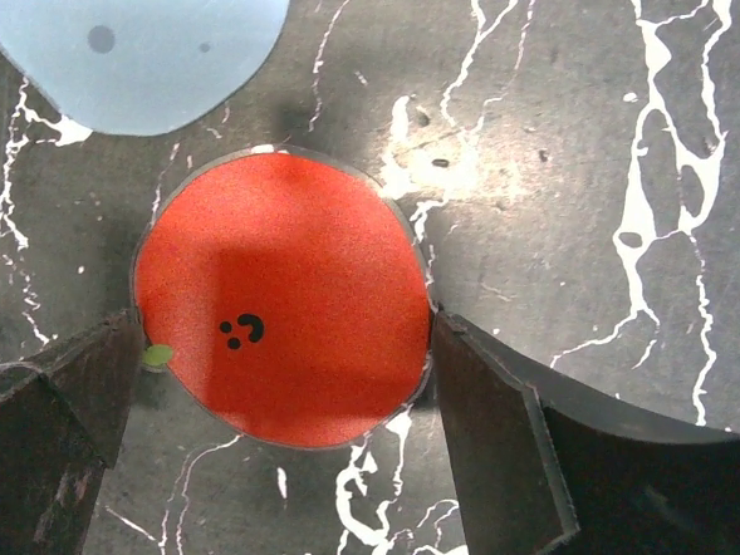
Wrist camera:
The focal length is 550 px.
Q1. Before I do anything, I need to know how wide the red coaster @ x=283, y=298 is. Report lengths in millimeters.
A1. 77 mm

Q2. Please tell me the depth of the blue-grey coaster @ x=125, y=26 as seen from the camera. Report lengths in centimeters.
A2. 13.8 cm

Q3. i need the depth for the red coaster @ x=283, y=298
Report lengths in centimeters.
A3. 14.5 cm

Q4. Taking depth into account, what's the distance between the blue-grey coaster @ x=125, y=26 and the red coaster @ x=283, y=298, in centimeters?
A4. 8.1 cm

